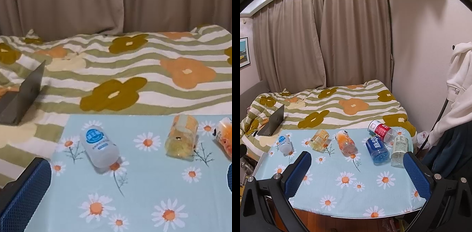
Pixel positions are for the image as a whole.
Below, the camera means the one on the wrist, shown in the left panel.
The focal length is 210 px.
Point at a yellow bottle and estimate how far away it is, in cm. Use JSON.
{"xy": [181, 141], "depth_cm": 40.5}
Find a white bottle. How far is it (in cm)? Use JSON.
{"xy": [101, 147], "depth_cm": 39.3}
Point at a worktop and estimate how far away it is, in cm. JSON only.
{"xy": [210, 198], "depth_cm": 35.2}
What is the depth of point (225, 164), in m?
0.41
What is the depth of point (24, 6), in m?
1.45
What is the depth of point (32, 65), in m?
1.09
